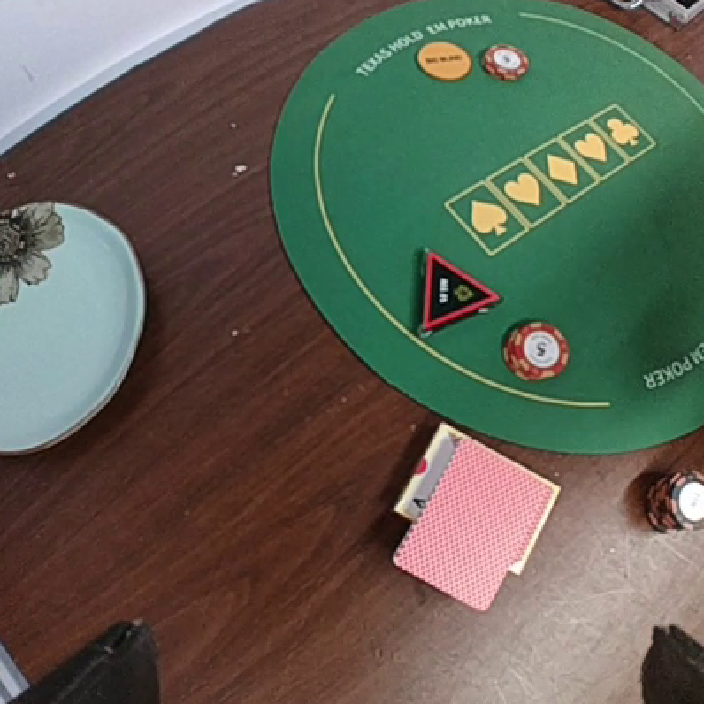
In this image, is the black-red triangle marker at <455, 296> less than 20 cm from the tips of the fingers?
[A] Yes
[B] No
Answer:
B
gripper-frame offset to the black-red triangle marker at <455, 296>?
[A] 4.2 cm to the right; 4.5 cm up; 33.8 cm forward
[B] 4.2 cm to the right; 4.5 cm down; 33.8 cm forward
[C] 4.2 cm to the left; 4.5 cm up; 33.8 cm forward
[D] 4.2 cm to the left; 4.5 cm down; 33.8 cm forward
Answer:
B
